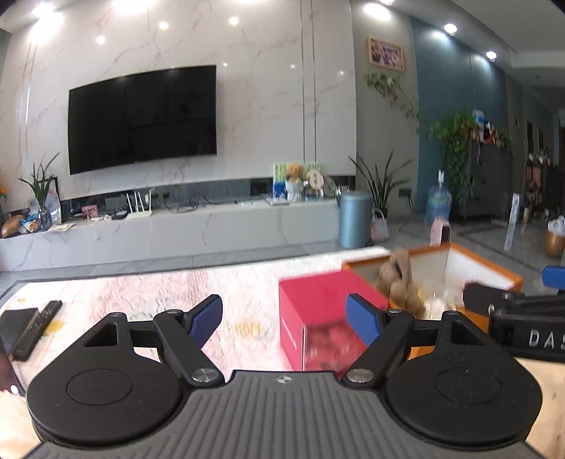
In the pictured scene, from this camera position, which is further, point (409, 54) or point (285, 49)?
point (409, 54)

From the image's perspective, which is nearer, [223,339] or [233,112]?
[223,339]

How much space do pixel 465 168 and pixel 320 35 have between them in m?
1.92

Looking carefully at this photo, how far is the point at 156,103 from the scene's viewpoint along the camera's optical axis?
154.0cm

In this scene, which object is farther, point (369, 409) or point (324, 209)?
point (324, 209)

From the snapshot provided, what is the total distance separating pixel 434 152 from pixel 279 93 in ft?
5.53

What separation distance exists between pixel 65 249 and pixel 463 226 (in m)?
3.71

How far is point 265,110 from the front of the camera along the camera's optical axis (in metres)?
1.85

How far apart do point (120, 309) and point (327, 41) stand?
2345 mm

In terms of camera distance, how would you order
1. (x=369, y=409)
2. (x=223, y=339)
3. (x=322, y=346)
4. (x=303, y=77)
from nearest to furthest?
(x=369, y=409)
(x=322, y=346)
(x=223, y=339)
(x=303, y=77)

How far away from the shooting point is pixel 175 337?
7.8 centimetres

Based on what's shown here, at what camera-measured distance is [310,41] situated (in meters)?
1.72

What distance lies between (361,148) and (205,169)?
1.34 metres

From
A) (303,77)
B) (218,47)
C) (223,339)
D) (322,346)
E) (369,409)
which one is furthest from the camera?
(303,77)

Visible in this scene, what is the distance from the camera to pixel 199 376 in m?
0.06

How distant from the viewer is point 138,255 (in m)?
1.70

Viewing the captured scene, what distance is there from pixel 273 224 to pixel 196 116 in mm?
976

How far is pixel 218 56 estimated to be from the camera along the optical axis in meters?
1.60

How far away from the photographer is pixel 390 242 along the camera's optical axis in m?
1.99

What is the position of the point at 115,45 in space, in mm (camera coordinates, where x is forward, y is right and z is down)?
(1319, -1335, -1529)

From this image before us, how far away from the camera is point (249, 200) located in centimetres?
202.7

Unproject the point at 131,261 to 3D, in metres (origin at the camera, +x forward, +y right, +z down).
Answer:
(1.701, -1.133, 0.177)

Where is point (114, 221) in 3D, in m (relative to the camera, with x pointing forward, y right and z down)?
(1.596, -1.216, -0.110)
